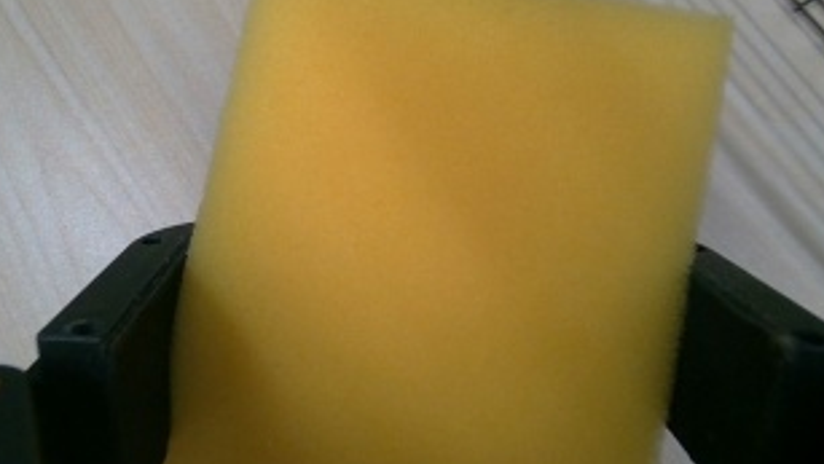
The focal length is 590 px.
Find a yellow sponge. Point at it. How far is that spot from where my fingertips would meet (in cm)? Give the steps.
Where the fingertips would meet: at (399, 248), depth: about 11.2 cm
Yellow sponge: at (457, 245), depth: about 7.8 cm
Forward = object depth - fingertip depth = 7.8 - 11.2 = -3.4 cm
Right of the fingertips: about 0.5 cm
Down from the fingertips: about -0.2 cm
Total distance = sqrt(forward^2 + right^2 + down^2) = sqrt((-3.4)^2 + 0.5^2 + (-0.2)^2) = 3.4 cm
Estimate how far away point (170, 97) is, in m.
0.16
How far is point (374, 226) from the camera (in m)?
0.08
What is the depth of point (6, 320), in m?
0.15
